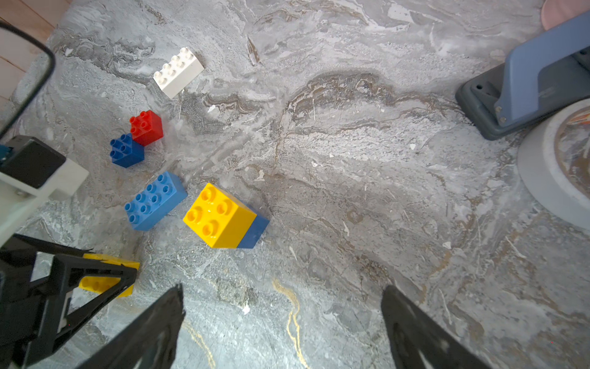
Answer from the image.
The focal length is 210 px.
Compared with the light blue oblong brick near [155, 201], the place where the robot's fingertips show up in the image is lower.
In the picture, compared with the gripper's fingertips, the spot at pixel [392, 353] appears lower.
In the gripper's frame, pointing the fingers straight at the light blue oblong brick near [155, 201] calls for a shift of 147 mm to the left and 35 mm down.
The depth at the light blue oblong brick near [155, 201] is 234 mm.
